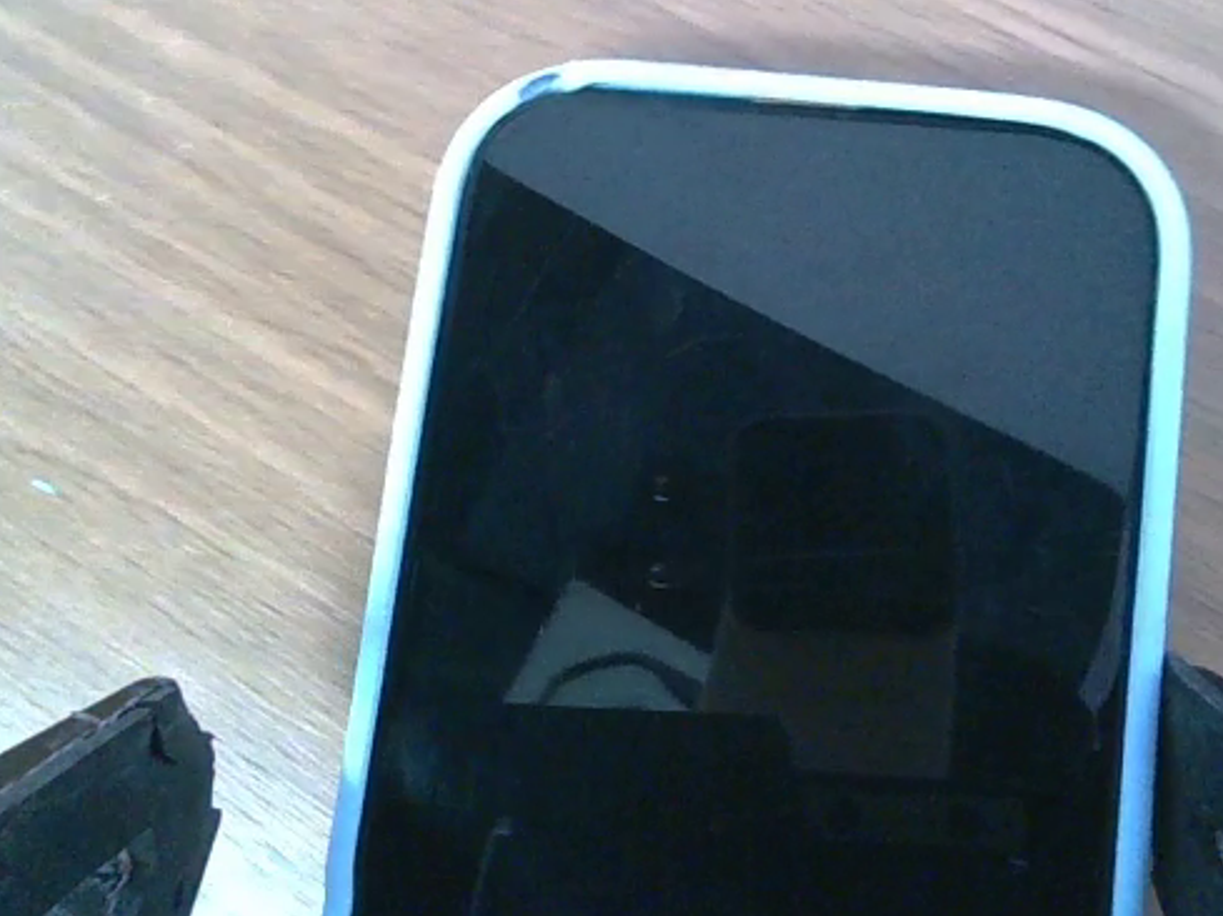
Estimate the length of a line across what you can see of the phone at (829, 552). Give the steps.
True size ≈ 7.5 cm
Edges: (380, 518), (1166, 578)
Size in the image = √((1166 − 380)² + (578 − 518)²) = 788 px
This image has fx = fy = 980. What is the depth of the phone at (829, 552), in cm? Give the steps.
Depth = focal length × true size ÷ size in the image = 980 × 7.5 ÷ 788 = 9.3 cm
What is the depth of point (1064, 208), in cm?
9.1
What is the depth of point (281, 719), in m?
0.111
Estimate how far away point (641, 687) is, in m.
0.093
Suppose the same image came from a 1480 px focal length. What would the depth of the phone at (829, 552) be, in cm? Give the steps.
Depth = focal length × true size ÷ size in the image = 1480 × 7.5 ÷ 788 = 14.1 cm
